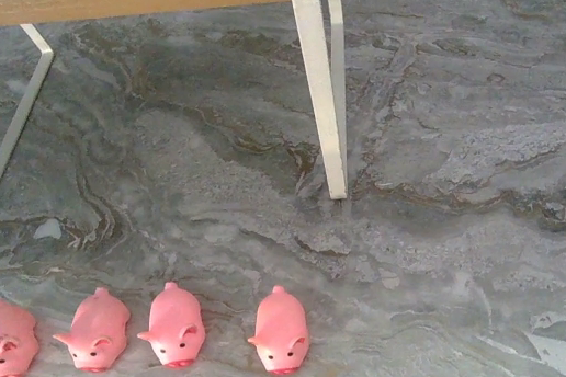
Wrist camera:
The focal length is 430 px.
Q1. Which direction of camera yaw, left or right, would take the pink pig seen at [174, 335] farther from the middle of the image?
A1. right

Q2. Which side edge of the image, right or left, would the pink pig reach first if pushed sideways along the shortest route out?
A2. left

